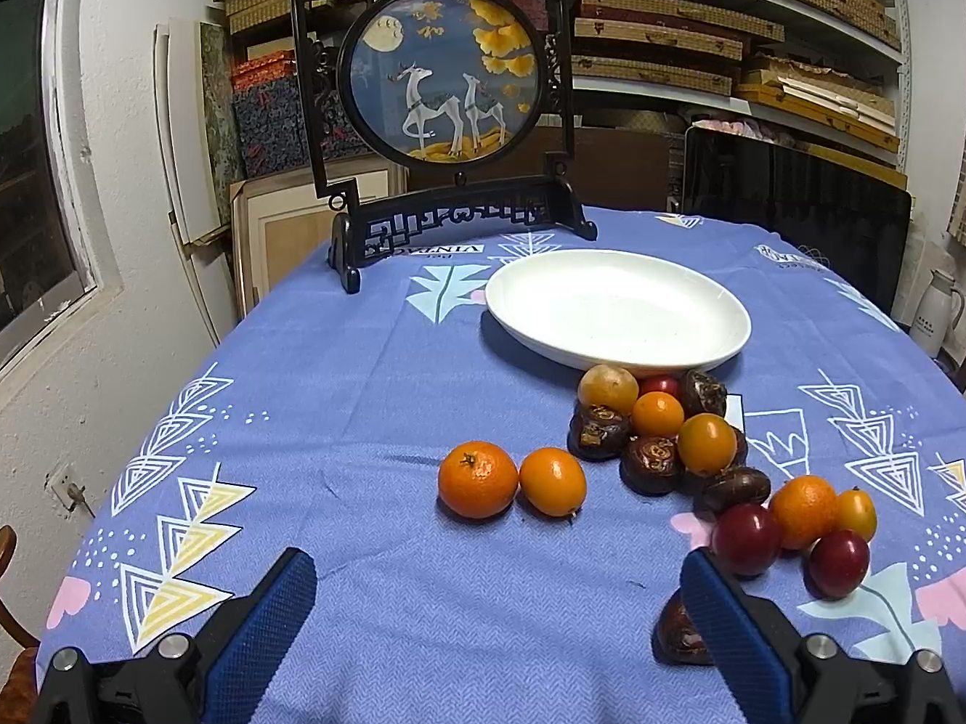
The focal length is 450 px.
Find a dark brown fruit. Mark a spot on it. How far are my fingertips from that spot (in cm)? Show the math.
Where the fingertips would meet: pixel (496, 545), depth ≈ 13.1 cm
Dark brown fruit: pixel (598, 430), depth ≈ 27.7 cm
Ahead = object depth - fingertip depth = 27.7 - 13.1 = 14.6 cm
Right of the fingertips ≈ 6.4 cm
Down from the fingertips ≈ -3.4 cm
Straight-line distance = √(ahead² + right² + down²) = √(14.6² + 6.4² + (-3.4)²) = 16.3 cm
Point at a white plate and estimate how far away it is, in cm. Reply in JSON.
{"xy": [582, 309], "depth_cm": 44.1}
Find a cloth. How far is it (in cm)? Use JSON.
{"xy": [468, 686], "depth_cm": 17.0}
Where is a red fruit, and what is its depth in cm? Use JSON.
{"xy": [747, 535], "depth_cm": 19.9}
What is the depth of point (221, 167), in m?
1.16
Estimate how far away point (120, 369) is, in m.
0.92
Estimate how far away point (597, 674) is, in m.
0.17
